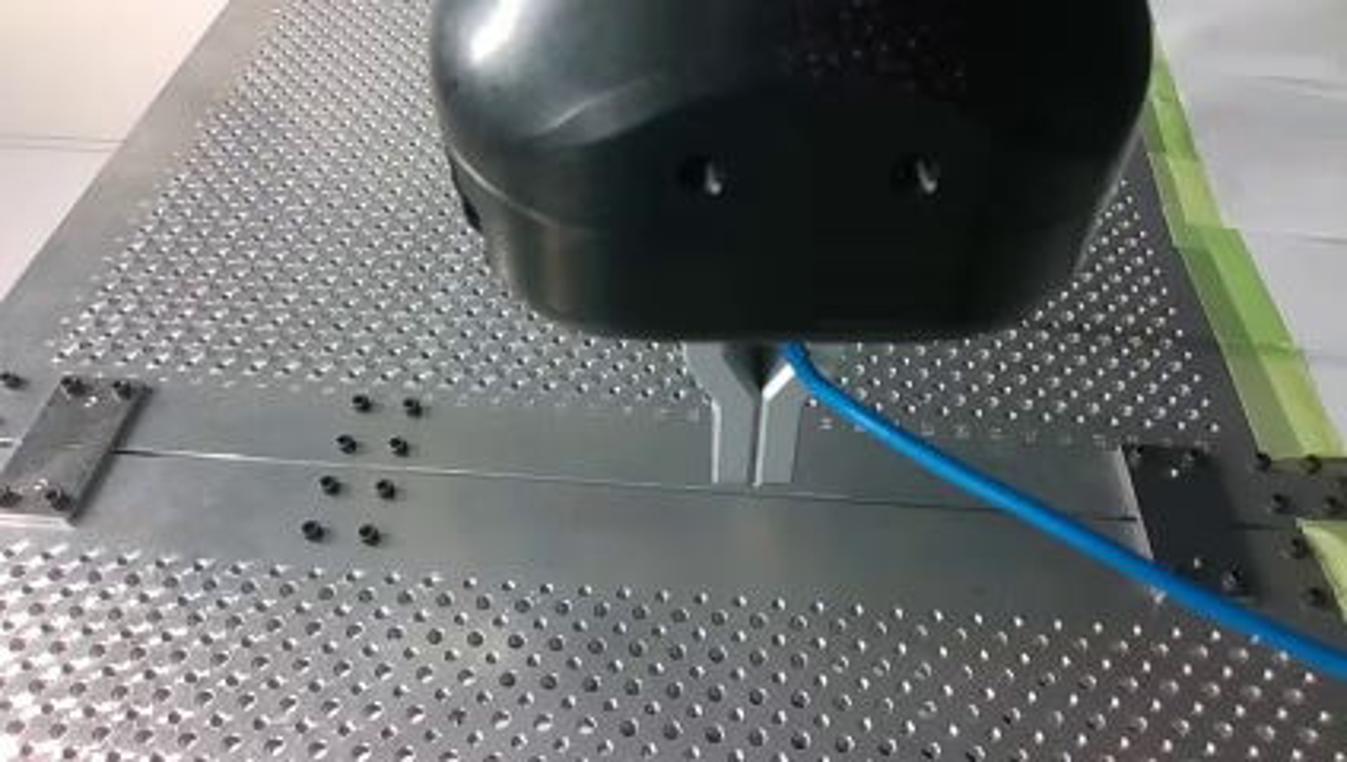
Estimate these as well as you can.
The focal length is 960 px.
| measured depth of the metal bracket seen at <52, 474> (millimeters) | 532 |
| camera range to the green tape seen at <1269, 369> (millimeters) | 612 |
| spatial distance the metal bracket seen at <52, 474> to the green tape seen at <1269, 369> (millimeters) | 723 |
